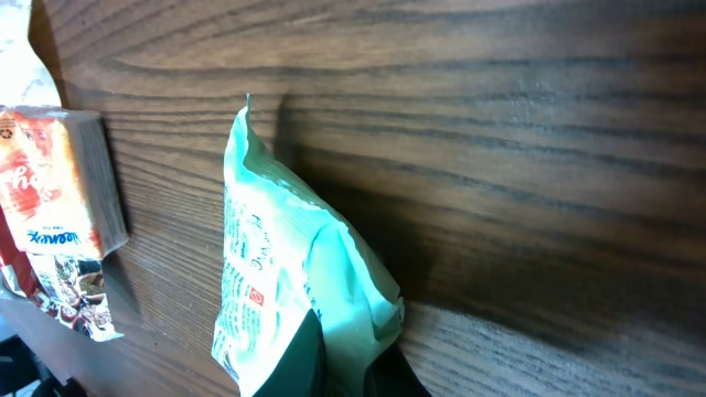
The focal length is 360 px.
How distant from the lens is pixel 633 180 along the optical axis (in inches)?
2.55

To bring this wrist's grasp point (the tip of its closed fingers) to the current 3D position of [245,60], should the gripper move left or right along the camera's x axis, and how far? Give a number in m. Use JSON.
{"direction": "left", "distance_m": 0.032}

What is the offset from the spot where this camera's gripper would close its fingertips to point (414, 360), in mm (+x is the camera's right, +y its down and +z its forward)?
(20, 15, 14)

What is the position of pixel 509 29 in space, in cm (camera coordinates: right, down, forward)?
(3.1, -3.2, 6.9)

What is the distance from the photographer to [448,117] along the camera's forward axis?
3.16 inches

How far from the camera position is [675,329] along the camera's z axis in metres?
0.068

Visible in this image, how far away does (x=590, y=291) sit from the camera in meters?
0.075

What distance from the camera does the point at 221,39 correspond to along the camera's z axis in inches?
4.49

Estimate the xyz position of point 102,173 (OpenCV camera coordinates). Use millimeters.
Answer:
(-128, -12, 183)

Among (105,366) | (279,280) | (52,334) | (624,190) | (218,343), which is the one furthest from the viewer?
(52,334)

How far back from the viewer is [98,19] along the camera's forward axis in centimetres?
15.2

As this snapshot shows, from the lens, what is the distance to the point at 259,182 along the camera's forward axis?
90 millimetres

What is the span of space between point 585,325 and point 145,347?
276mm

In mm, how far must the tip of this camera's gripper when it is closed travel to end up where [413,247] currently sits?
27

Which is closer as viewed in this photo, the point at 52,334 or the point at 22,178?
the point at 22,178

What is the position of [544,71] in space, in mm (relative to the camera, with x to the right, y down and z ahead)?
(37, -24, 67)

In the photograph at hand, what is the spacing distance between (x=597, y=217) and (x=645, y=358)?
3.2 cm

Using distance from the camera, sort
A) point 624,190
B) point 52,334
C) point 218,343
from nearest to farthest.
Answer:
point 624,190
point 218,343
point 52,334

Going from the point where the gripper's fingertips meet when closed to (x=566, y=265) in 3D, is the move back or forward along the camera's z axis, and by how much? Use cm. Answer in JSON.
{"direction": "back", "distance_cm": 1.9}

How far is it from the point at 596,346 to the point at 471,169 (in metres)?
0.047

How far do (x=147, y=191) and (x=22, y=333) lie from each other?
25.39 inches

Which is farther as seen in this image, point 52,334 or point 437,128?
point 52,334

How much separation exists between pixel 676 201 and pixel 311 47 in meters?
0.086

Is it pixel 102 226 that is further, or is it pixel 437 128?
pixel 102 226

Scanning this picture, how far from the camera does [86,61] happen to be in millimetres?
170

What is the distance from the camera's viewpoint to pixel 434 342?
0.102m
